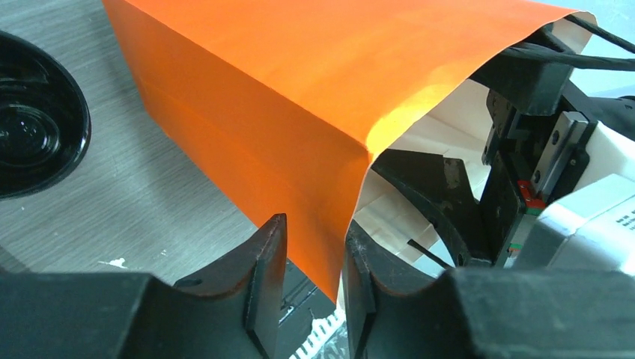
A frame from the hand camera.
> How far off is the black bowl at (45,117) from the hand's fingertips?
23.8 centimeters
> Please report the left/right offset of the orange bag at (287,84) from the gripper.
left by 0.9 centimeters
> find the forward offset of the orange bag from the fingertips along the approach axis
2.4 centimeters
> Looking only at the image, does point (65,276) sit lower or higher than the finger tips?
lower
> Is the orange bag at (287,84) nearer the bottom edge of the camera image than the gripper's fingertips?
no
